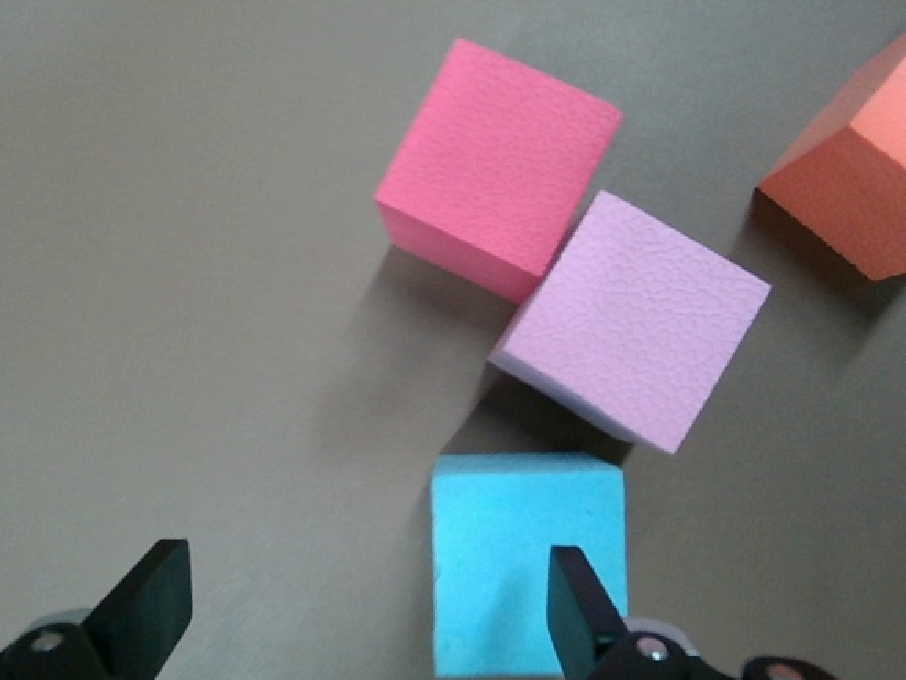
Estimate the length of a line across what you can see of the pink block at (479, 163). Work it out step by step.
Physical span ≈ 5.8 cm
Edges: (410, 128), (573, 210)
Span in the image = √((573 - 410)² + (210 - 128)²) = 182 px
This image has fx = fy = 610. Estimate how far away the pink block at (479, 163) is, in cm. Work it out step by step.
Distance = focal length × physical span / span in the image = 610 × 5.8 / 182 = 19.4 cm
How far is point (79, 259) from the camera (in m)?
0.265
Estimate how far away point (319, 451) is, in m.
0.252
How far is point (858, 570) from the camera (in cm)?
23.4
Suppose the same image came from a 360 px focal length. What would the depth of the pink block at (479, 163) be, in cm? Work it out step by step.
Distance = focal length × physical span / span in the image = 360 × 5.8 / 182 = 11.5 cm
